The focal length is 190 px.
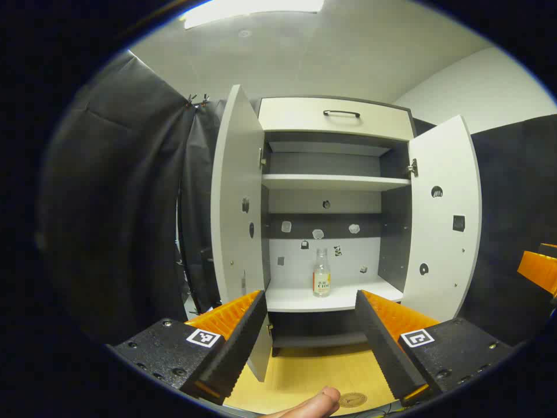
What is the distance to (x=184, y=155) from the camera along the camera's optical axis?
0.806m

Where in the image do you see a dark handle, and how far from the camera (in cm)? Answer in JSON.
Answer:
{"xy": [342, 112], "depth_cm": 45.2}

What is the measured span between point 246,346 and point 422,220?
51.4cm

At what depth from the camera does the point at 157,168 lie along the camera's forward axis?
2.165 feet

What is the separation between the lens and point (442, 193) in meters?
0.306

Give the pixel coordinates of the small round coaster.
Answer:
(353, 399)

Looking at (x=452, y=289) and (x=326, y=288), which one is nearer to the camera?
(x=452, y=289)

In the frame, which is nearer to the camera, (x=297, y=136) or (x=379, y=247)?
(x=297, y=136)

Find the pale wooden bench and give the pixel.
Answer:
(313,372)

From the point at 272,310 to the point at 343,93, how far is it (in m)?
2.292

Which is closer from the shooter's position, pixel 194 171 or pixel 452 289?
pixel 452 289

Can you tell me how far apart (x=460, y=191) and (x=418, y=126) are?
2.380ft

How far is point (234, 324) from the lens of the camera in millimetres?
96

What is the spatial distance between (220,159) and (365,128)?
0.434 meters

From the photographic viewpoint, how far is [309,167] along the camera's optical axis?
0.733 meters

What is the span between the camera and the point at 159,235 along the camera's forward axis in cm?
70.2

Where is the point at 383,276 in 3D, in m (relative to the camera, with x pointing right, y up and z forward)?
(0.425, -0.325, 0.634)

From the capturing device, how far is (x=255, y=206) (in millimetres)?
433

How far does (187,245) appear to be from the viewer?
80.8 cm

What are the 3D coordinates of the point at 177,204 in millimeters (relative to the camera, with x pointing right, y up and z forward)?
(-489, 28, 802)

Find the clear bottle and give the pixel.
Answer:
[321,274]
